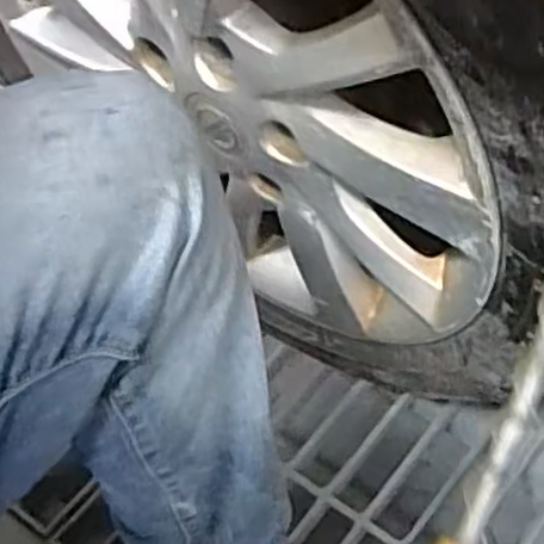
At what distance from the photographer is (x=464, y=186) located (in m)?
0.489

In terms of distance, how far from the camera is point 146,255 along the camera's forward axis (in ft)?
1.296

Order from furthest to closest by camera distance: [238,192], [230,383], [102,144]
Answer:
[238,192]
[230,383]
[102,144]

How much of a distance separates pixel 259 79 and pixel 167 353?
0.648 feet

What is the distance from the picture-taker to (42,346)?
40.1 centimetres

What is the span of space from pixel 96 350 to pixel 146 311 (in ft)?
0.107

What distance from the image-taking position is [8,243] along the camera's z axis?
37.6cm

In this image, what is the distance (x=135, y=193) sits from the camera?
386 mm

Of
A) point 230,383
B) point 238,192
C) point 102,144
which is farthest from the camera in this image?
point 238,192

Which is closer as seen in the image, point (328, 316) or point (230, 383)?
point (230, 383)

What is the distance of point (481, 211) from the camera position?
0.486 metres

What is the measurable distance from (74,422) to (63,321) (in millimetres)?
62

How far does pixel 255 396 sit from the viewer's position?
19.36 inches

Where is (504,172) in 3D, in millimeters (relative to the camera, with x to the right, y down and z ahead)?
(123, -53, 450)

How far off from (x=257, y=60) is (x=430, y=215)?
0.455ft

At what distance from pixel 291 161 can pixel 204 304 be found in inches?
7.45

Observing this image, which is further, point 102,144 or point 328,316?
point 328,316

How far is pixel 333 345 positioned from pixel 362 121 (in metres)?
0.276

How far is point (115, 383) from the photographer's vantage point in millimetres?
425

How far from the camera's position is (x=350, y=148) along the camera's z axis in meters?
0.525

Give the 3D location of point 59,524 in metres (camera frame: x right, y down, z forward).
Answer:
(-0.187, 0.224, 0.761)

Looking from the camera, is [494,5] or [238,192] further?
[238,192]

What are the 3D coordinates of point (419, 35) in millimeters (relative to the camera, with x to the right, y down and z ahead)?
(72, -113, 425)
